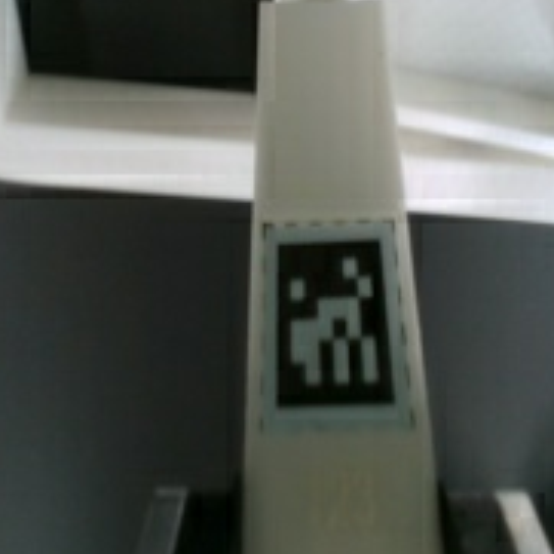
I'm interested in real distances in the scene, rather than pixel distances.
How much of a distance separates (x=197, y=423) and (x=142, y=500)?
3.00 inches

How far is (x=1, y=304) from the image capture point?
334 millimetres

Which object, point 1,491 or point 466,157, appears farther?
point 1,491

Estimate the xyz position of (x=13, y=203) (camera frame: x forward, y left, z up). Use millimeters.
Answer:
(303, 158, 25)

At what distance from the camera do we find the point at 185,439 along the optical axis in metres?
0.38

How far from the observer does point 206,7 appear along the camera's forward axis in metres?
0.25

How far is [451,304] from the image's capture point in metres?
0.32

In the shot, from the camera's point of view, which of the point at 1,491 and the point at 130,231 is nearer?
the point at 130,231

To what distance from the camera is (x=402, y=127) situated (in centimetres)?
24.4

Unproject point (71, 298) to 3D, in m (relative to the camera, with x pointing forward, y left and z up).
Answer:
(0.330, 0.135, -0.008)

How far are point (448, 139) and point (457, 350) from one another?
121mm

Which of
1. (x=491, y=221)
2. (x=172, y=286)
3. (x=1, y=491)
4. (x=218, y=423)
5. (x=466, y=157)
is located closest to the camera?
(x=466, y=157)

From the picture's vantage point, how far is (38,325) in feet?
1.11

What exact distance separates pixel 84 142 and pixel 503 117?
21.5 centimetres

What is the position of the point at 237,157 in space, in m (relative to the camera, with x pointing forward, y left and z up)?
(0.249, 0.020, 0.034)

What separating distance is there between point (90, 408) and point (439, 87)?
0.28m

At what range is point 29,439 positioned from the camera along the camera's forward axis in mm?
385

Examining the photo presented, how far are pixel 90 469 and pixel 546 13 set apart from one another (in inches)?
14.39

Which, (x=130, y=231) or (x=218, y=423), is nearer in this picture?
(x=130, y=231)

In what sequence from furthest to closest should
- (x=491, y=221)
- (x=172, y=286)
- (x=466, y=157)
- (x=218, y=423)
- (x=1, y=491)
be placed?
(x=1, y=491) → (x=218, y=423) → (x=172, y=286) → (x=491, y=221) → (x=466, y=157)

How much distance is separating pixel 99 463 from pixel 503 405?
314mm

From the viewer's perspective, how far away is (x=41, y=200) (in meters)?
0.30

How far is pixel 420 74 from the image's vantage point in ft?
0.85
